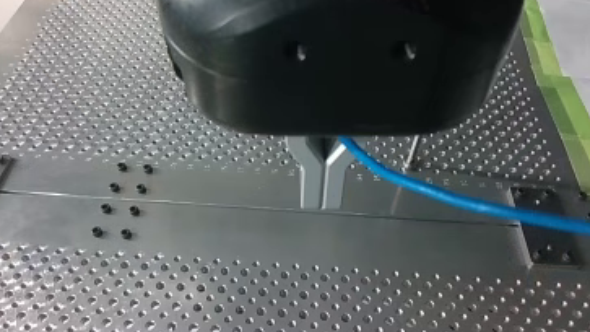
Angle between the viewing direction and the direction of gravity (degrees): 41 degrees
